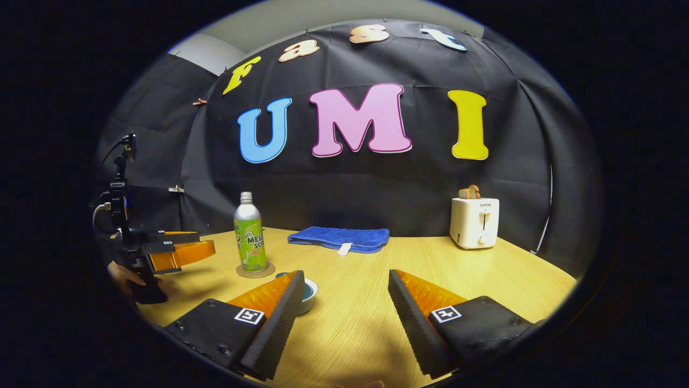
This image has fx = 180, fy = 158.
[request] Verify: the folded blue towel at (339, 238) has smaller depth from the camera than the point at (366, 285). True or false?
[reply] false
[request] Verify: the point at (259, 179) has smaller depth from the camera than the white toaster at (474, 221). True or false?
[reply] false
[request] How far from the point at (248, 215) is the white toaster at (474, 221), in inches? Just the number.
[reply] 21.1
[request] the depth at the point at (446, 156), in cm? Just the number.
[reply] 51.2
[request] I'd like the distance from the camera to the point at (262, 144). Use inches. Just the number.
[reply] 28.8
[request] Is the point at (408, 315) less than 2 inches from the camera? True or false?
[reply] false
